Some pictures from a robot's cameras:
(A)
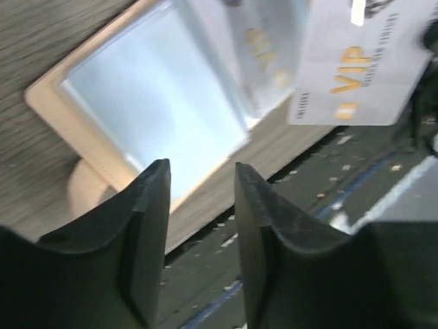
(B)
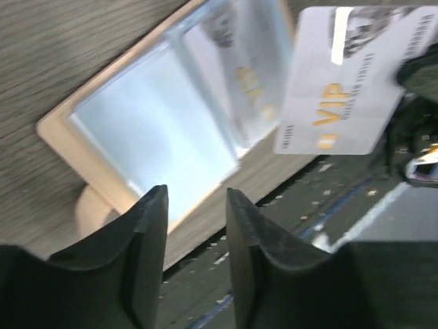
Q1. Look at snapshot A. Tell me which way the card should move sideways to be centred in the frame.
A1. left

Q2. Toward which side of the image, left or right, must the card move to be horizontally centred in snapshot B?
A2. left

